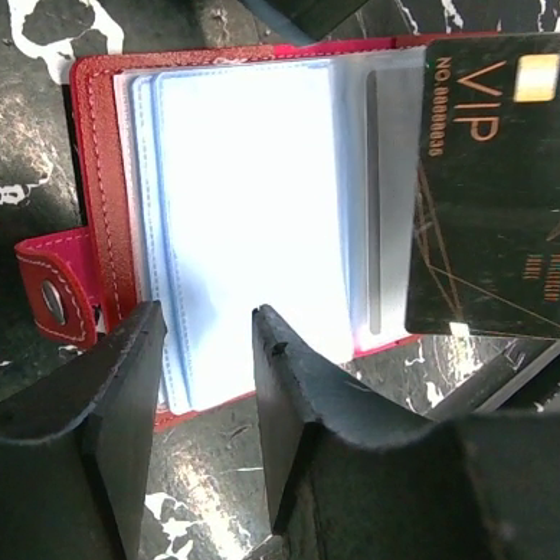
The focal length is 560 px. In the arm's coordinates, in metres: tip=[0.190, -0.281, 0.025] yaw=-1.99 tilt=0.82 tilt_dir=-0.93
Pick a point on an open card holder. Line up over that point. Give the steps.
Open card holder: pixel (110, 182)
Going straight down, the gripper lands at: (197, 312)
Gap right in the picture ≈ -0.023 m
Gap up in the picture ≈ 0.036 m
Picture right, in the arm's axes = (cos(yaw), sin(yaw)) = (cos(-1.99), sin(-1.99)) = (-0.407, -0.913)
Picture up, in the arm's axes = (-sin(yaw), cos(yaw)) = (0.913, -0.407)
Move = gap right × picture right + gap up × picture up = -0.023 × (-0.407, -0.913) + 0.036 × (0.913, -0.407) = (0.042, 0.006) m
Goal = tip + move = (0.190, -0.281) + (0.042, 0.006) = (0.232, -0.275) m
Length of the move = √(0.042² + 0.006²) = 0.042 m
Lined up before moving (within 0.02 m)? 0.042 ≥ 0.02, so no
